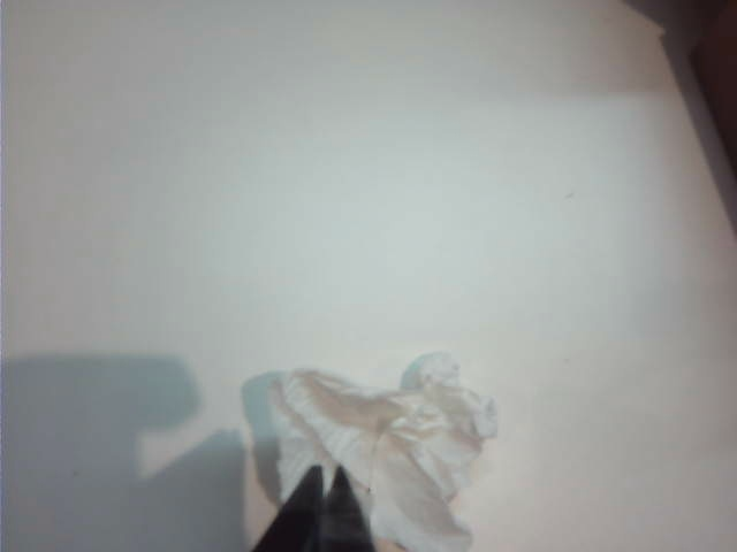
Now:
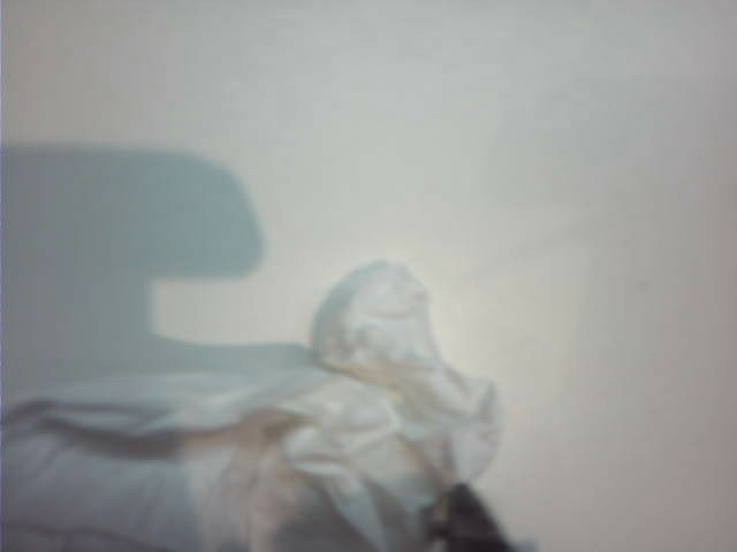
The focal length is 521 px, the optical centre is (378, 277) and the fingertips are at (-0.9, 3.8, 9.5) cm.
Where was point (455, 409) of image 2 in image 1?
[471, 404]
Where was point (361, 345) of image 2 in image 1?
[428, 381]
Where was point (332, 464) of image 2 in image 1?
[413, 435]
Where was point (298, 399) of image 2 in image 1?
[397, 397]
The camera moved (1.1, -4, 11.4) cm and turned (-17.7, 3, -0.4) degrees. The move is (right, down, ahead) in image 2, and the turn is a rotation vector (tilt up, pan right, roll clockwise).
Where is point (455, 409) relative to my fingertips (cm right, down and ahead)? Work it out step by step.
Match in image 1: (471, 404)
Lens distortion: small
Without the rotation = (471, 404) rotated by (17.7, -3, 0.4) degrees = (441, 241)
Parallax in y = 241 - 409 = -168 px
Pixels from centre = 241 - 277 = -36 px
Depth = (focal length * move down - pixels from centre * move ahead) / parallax = (521 * (-4) - (-36) * 11.4) / (-168) = (-2084 - (-410.4)) / (-168) = -1673.6 / (-168) = 10.0 cm
Right of the camera = (x - centre x) * depth / focal length = (455 - 378) * 10.0 / 521 = 1.5 cm
Down from the camera = (y - centre y) * depth / focal length = (409 - 277) * 10.0 / 521 = 2.5 cm
Offset = (right, down, depth) - fingertips = (1.5, 2.5, 10.0) - (-0.9, 3.8, 9.5) = (2.4, -1.3, 0.5) cm
Is that point where the fingertips would close? maybe
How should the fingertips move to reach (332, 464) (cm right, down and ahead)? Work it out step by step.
Match in image 1: (413, 435)
Lens distortion: small
Without the rotation = (413, 435) rotated by (17.7, -3, 0.4) degrees = (384, 269)
Parallax in y = 269 - 464 = -195 px
Pixels from centre = 269 - 277 = -8 px
Depth = (focal length * move down - pixels from centre * move ahead) / parallax = (521 * (-4) - (-8) * 11.4) / (-195) = (-2084 - (-91.2)) / (-195) = -1992.8 / (-195) = 10.2 cm
Right of the camera = (x - centre x) * depth / focal length = (332 - 378) * 10.2 / 521 = -0.9 cm
Down from the camera = (y - centre y) * depth / focal length = (464 - 277) * 10.2 / 521 = 3.7 cm
Offset = (right, down, depth) - fingertips = (-0.9, 3.7, 10.2) - (-0.9, 3.8, 9.5) = (0.0, -0.1, 0.7) cm
Is that point where the fingertips would close? maybe
